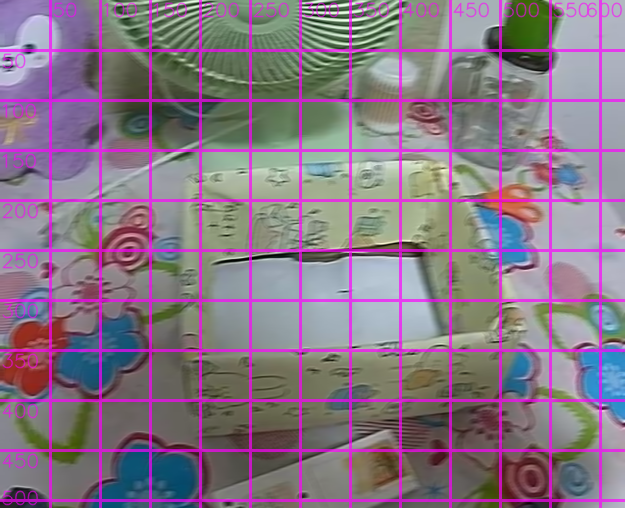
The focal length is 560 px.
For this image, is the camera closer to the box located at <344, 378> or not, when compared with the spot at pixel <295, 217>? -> Yep.
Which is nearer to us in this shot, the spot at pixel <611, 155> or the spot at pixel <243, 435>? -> The spot at pixel <243, 435>.
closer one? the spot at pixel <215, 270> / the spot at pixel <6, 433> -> The spot at pixel <6, 433>.
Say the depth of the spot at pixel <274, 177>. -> Approx. 385mm.
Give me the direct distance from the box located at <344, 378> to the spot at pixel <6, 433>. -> Approx. 240mm.
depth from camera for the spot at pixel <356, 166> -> Approx. 394mm.
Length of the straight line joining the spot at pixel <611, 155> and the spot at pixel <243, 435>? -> Approx. 757mm.
